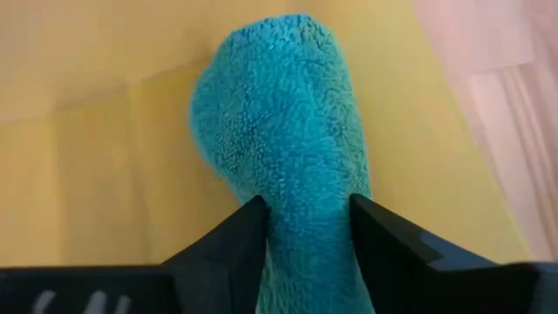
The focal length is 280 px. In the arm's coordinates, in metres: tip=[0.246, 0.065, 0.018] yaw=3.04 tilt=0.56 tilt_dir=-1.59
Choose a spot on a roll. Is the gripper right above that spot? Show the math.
Roll: at (279, 131)
Spot straight below the gripper: (307, 206)
Offset right in the picture: about -0.010 m
Offset up in the picture: about 0.026 m
Picture right, in the arm's axes = (cos(yaw), sin(yaw)) = (cos(3.04), sin(3.04)) = (-0.995, 0.101)
Picture up, in the arm's axes = (-sin(yaw), cos(yaw)) = (-0.101, -0.995)
Move = offset right * picture right + offset up * picture up = -0.010 * (-0.995, 0.101) + 0.026 * (-0.101, -0.995) = (0.007, -0.027) m
Goal = tip + move = (0.246, 0.065) + (0.007, -0.027) = (0.253, 0.038) m
Length of the move = sqrt(0.007^2 + (-0.027)^2) = 0.028 m
Lined up (within 0.02 m)? 0.028 >= 0.02, so no
